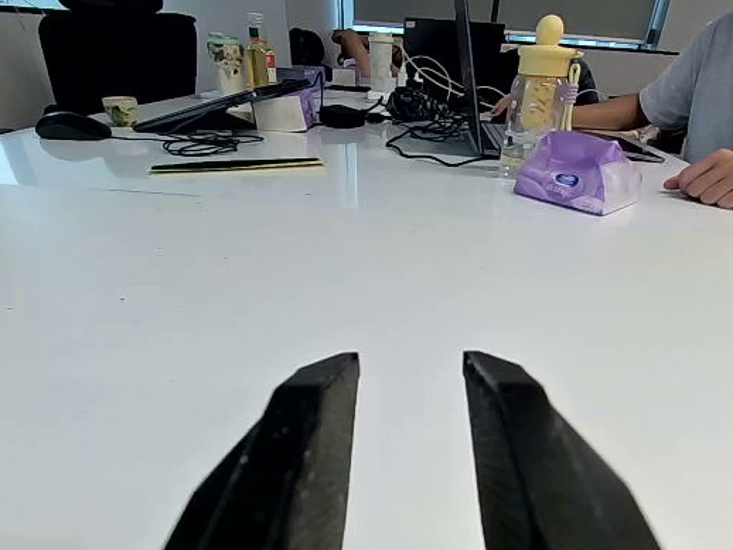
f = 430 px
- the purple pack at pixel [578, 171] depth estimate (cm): 49.9
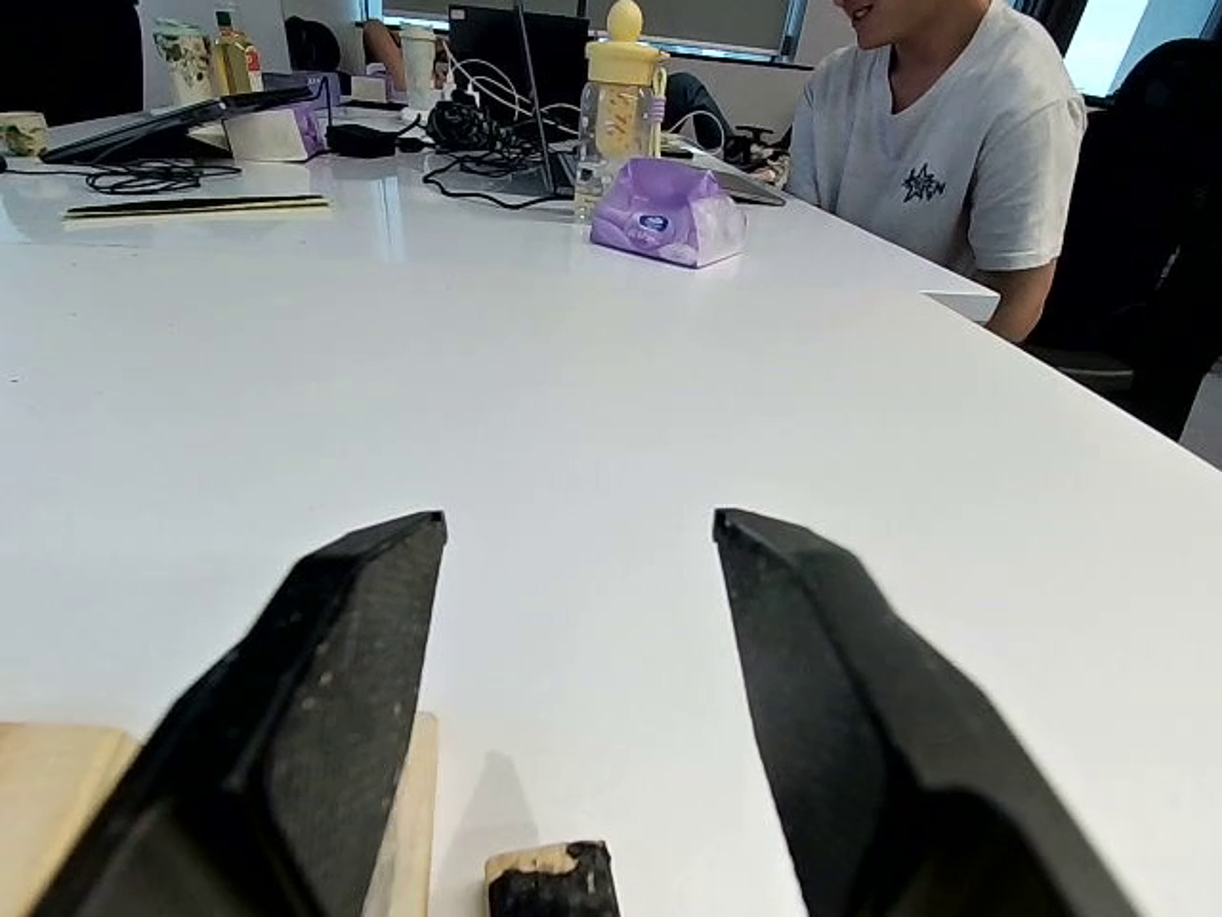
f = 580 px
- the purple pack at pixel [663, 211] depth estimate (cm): 52.1
